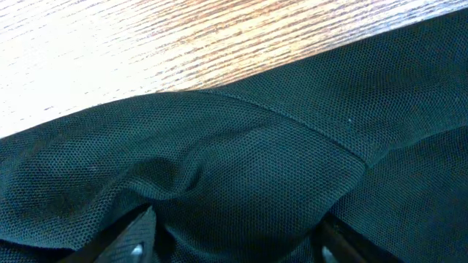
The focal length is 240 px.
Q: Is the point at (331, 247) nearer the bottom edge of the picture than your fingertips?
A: yes
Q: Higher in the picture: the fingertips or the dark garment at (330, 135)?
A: the dark garment at (330, 135)
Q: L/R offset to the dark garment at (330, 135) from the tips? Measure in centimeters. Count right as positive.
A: 3.3
